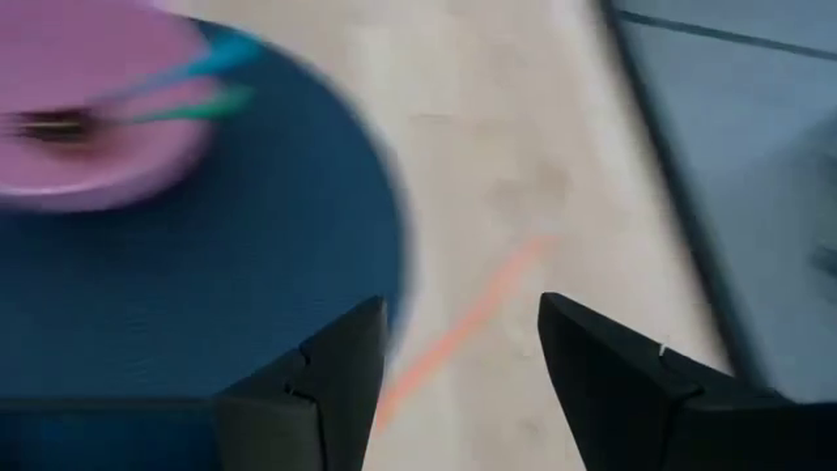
the green handle seen at x=196, y=107 from fingertips, gripper axes (centimetres): 14.0 to the left; 4.1 up; 15.6 forward
fingertips → the thin orange stick seen at x=457, y=332 (centimetres): 21.2
